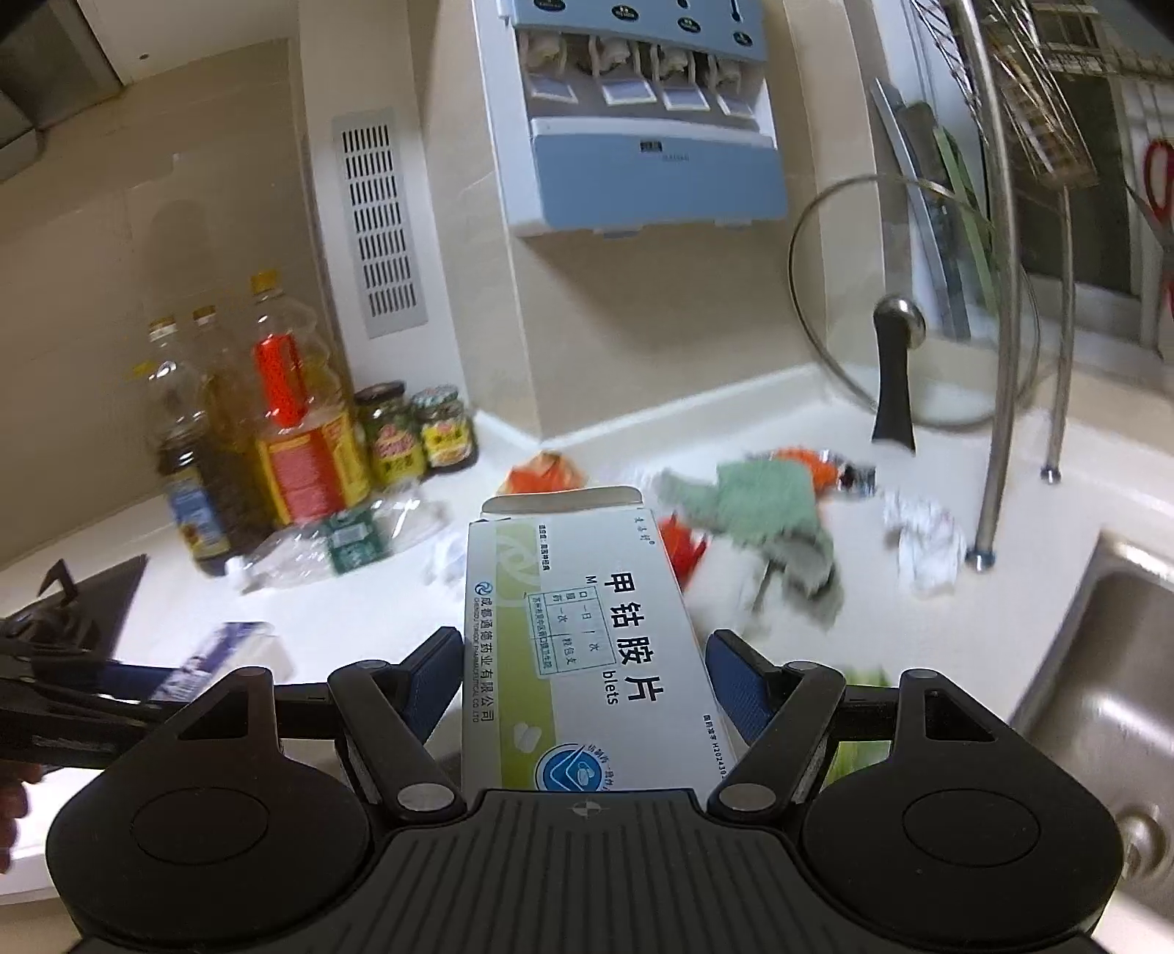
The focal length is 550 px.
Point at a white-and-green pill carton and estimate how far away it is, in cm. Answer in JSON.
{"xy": [588, 690], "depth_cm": 12.3}
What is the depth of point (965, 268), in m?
0.524
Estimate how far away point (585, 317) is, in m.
0.523
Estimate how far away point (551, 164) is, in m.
0.377
